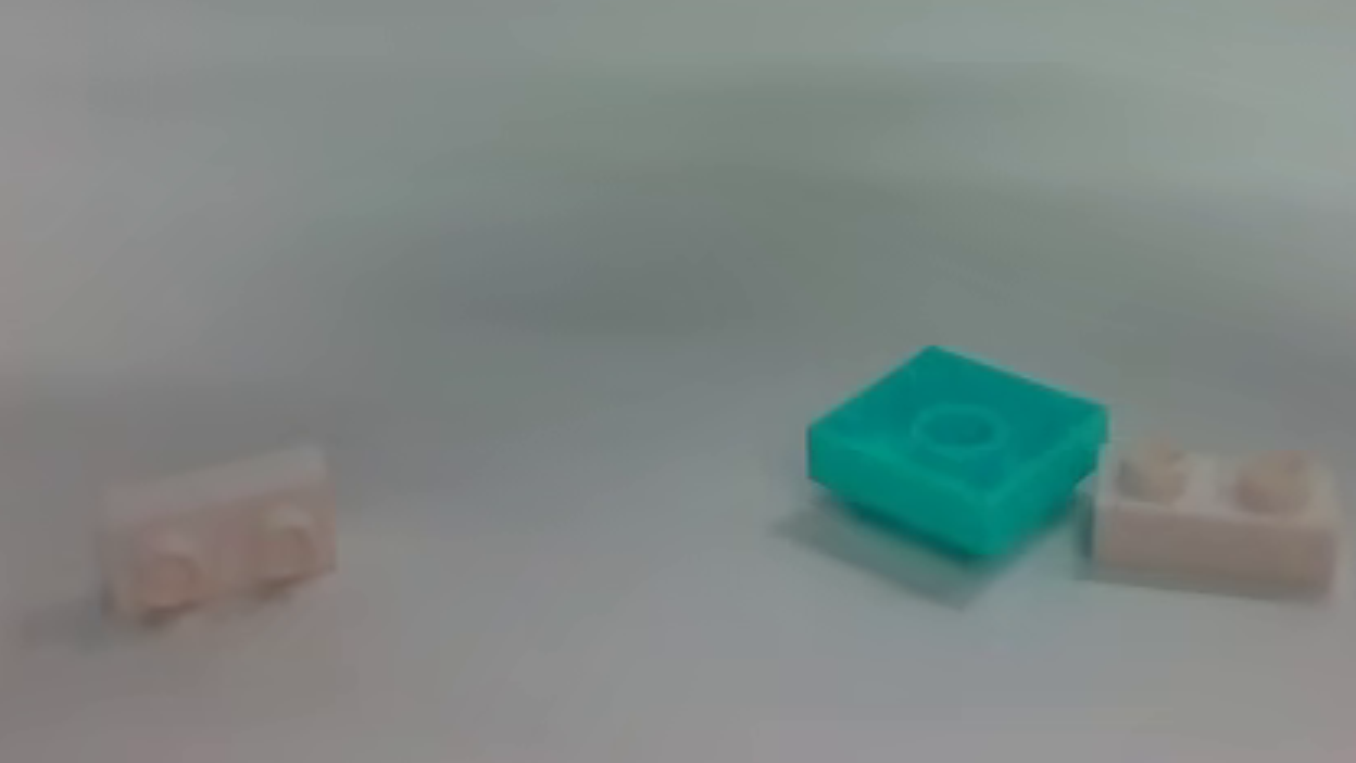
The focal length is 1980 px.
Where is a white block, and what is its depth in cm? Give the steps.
Position in the image: (1214, 516)
Opposite edges: (1209, 590), (1219, 457)
Size in the image = √((1219 - 1209)² + (590 - 457)²) = 133 px
Real size ≈ 1.9 cm
Depth = focal length × real size / size in the image = 1980 × 1.9 / 133 = 28.3 cm
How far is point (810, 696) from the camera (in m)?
0.252
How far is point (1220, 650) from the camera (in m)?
0.255
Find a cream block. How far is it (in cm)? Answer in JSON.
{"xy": [216, 536], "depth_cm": 27.5}
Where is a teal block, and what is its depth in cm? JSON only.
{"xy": [956, 445], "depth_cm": 28.7}
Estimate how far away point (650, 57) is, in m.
0.472
